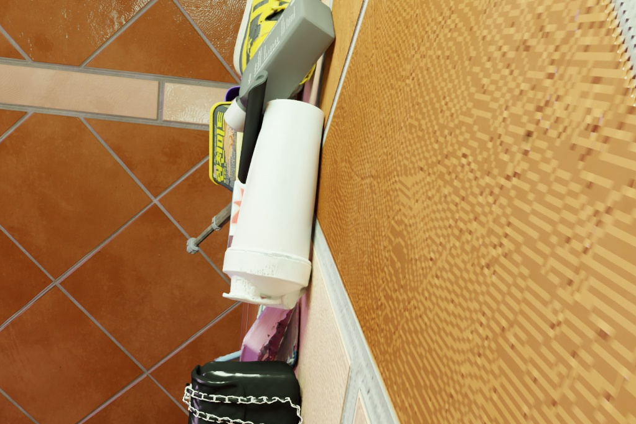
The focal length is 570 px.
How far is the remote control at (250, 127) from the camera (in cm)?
65.7
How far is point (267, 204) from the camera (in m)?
0.578
